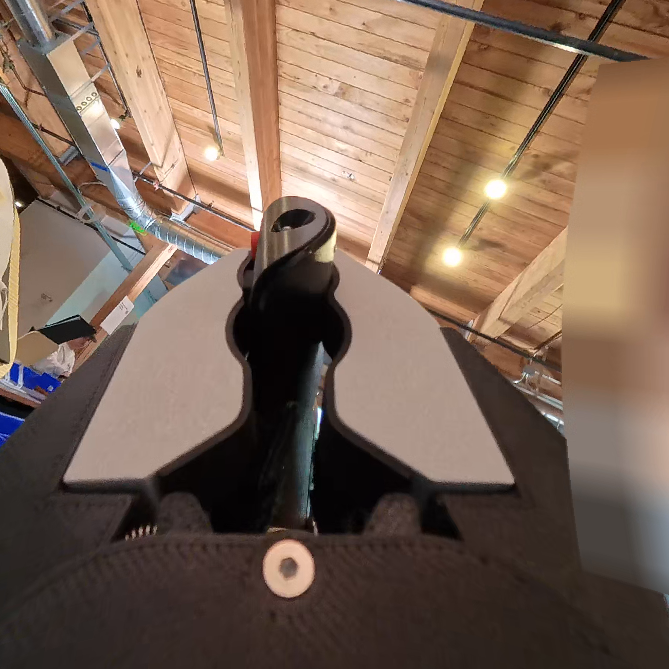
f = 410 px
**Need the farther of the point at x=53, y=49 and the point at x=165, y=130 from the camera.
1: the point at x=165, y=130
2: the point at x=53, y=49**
1

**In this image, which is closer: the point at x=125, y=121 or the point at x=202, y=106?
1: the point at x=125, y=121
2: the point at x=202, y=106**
2

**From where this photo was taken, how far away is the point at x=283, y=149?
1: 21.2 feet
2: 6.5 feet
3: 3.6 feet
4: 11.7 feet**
4

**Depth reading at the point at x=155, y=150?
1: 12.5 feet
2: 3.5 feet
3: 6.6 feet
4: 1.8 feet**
1

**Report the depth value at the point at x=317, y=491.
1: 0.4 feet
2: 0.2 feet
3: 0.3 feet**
1

